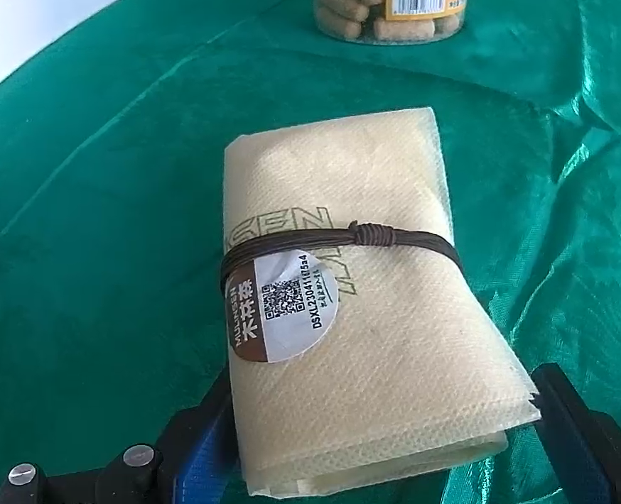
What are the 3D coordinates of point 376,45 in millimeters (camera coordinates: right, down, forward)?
(37, -129, 249)

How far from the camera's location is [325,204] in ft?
0.390

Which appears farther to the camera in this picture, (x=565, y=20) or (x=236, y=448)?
(x=565, y=20)

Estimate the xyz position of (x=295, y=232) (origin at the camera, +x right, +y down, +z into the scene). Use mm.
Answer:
(-4, -5, 111)

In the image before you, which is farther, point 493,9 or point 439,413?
point 493,9

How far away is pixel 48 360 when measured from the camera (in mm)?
139

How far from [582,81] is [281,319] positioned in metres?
0.231

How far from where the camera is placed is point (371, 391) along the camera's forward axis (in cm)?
8.4

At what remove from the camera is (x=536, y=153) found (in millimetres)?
171

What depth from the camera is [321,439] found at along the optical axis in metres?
0.079

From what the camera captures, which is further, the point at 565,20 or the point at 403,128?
the point at 565,20

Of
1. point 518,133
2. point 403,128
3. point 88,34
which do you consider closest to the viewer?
point 403,128

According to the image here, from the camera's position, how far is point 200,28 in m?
0.310

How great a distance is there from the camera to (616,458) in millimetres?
61

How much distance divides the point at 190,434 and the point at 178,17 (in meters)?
0.362

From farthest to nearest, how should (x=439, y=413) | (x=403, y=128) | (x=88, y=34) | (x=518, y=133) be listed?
(x=88, y=34)
(x=518, y=133)
(x=403, y=128)
(x=439, y=413)

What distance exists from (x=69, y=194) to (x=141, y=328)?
0.100m

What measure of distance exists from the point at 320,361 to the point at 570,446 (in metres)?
0.056

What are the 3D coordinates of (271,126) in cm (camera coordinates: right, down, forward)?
(-2.0, -5.9, 20.4)

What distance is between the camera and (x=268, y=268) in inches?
4.19

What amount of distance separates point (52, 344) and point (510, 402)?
6.03 inches

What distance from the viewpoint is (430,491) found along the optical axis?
0.356 feet

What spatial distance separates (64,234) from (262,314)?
0.436ft
